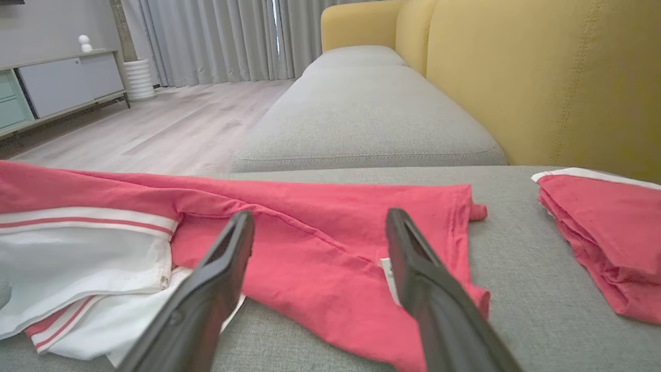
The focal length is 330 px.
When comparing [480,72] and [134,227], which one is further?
[480,72]

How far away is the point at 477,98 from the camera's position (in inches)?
32.70

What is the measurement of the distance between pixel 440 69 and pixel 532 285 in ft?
3.74

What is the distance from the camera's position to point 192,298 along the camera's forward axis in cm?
7.1

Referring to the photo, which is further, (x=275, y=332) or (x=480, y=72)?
(x=480, y=72)

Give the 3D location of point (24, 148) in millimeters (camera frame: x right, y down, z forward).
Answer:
(-1933, -236, 1912)

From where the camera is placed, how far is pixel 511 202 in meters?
0.35

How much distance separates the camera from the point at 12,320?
22.1 cm

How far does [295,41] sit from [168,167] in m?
2.50

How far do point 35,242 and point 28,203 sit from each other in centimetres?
3.3

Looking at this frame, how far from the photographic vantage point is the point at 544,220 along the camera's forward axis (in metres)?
0.31

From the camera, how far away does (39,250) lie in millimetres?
229

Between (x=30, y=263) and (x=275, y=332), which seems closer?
(x=275, y=332)

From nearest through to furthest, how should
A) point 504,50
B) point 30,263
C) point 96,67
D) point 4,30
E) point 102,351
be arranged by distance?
point 102,351, point 30,263, point 504,50, point 4,30, point 96,67

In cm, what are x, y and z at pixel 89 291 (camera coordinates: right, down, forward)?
(-17.1, 7.5, 21.7)

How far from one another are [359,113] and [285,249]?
20.85 inches

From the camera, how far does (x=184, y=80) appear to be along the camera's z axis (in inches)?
146.47

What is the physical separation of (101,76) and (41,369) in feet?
9.70

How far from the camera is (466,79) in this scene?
0.92 m

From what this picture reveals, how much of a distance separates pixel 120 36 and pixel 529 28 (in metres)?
3.40

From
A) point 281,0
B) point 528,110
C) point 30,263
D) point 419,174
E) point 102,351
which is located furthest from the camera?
point 281,0

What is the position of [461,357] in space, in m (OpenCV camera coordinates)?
(0.024, 0.032, 0.060)

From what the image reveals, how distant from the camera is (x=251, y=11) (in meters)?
3.38
